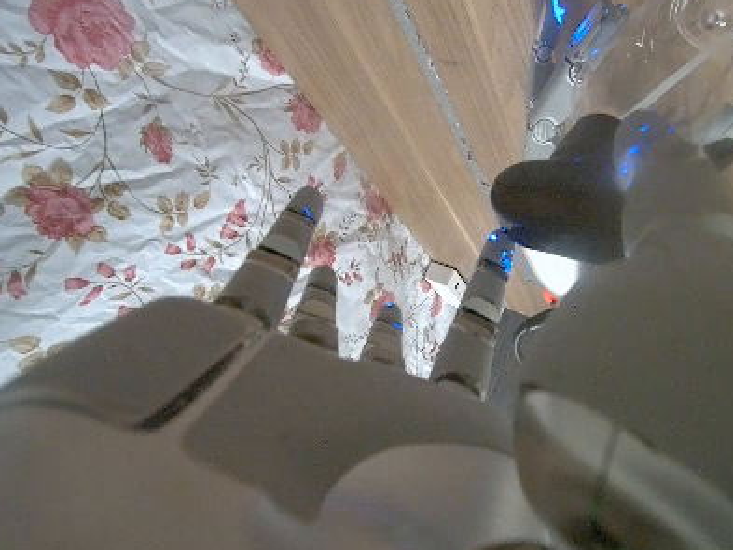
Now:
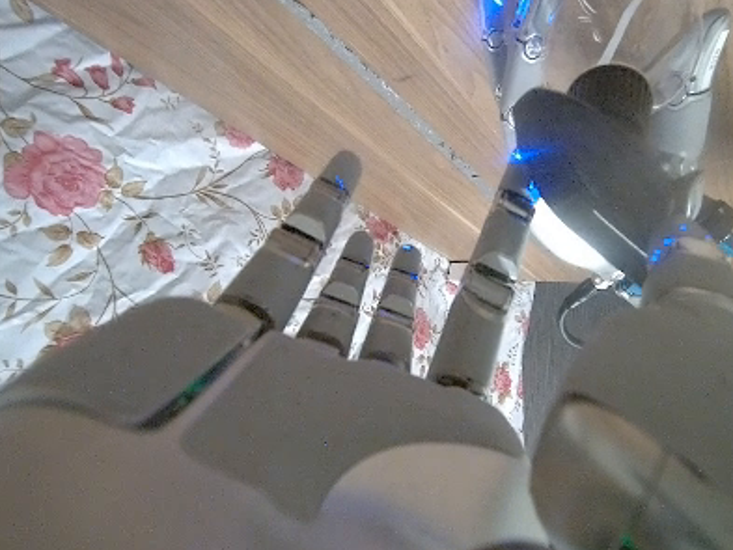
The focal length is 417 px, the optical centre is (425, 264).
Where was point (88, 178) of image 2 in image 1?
[114, 40]
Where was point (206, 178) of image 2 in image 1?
[227, 88]
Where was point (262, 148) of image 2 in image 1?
[290, 82]
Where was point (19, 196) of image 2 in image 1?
[40, 30]
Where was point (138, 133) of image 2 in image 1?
[176, 17]
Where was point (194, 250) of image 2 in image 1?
[195, 152]
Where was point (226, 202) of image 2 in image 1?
[240, 118]
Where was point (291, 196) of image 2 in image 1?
[303, 139]
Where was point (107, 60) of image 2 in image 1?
out of view
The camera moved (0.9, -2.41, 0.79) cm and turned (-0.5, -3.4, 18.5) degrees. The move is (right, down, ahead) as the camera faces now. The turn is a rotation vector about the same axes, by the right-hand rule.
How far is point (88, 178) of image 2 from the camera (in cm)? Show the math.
In image 1: (114, 40)
Lens distortion: small, but non-square pixels can throw off triangulation
Estimated depth ≈ 44.7 cm
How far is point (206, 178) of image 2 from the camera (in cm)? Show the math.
In image 1: (227, 88)
Lens distortion: small, but non-square pixels can throw off triangulation
Estimated depth ≈ 54.6 cm
